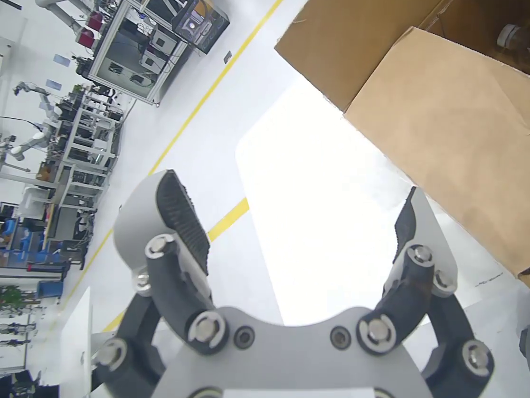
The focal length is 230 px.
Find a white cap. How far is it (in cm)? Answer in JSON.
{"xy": [509, 29], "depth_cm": 28.4}
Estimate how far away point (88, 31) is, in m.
2.56
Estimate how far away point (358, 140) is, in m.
0.45
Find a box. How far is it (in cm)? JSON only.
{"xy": [444, 104], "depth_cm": 21.7}
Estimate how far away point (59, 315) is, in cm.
418.8
